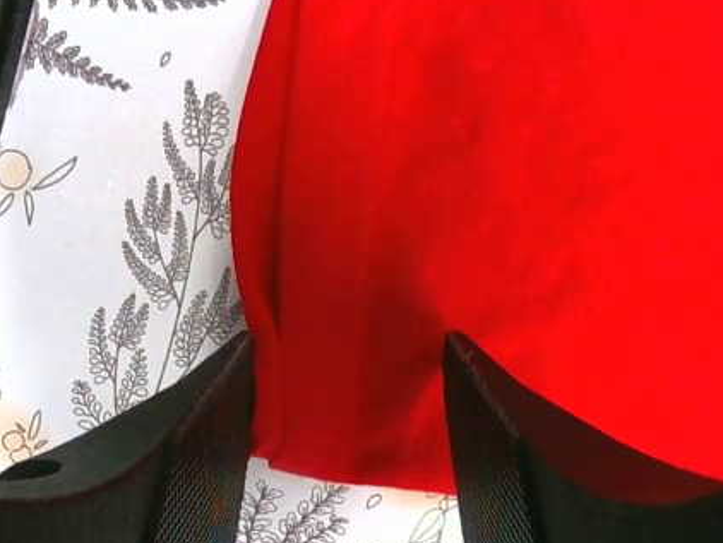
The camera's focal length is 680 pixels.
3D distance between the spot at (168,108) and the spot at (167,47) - 1.3 cm
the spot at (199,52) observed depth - 14.1 cm
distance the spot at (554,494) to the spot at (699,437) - 12.4 cm
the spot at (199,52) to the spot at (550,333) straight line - 10.1 cm
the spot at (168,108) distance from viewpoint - 14.3 cm
